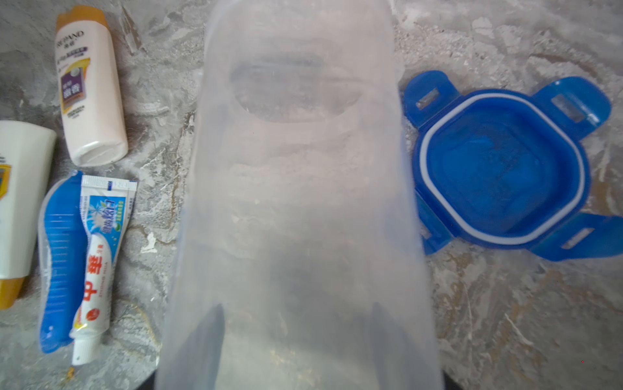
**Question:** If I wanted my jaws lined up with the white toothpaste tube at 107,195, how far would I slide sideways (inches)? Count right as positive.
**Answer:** -5.4

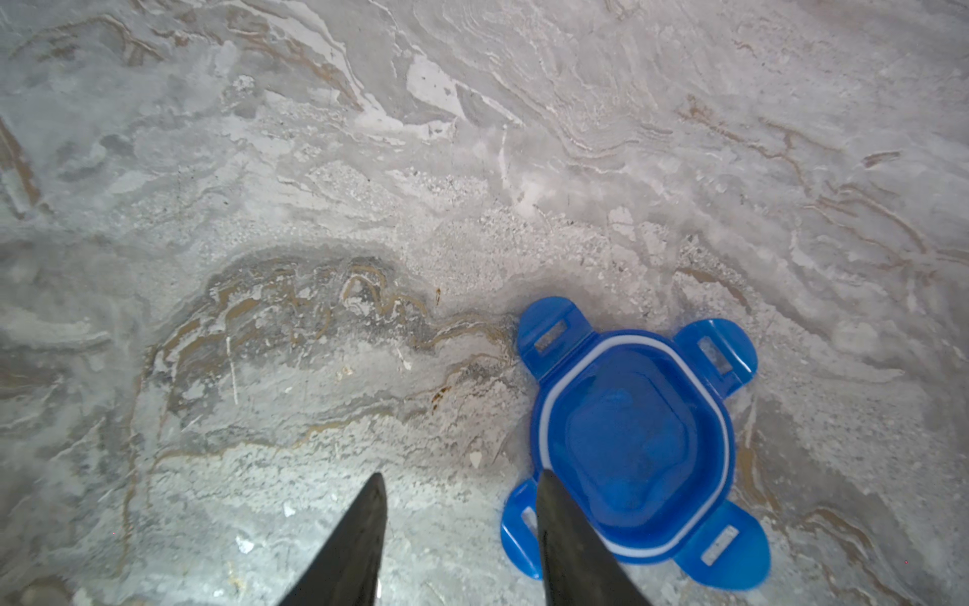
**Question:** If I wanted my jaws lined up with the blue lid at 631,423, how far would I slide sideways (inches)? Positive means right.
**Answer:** 2.9

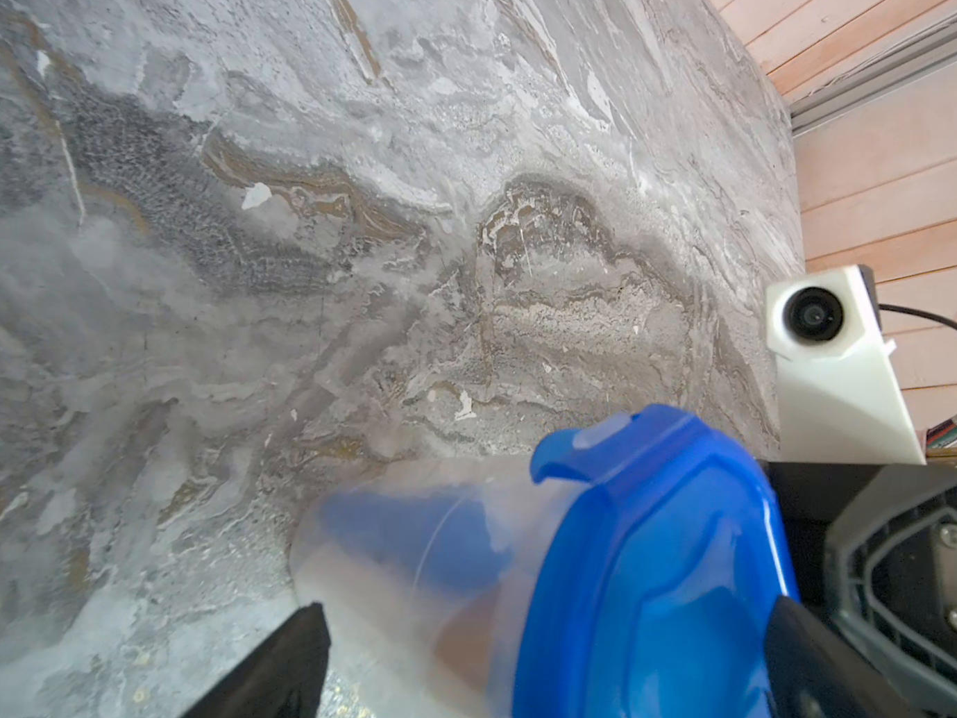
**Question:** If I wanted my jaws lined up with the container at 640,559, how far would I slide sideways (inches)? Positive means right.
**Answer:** 0.7

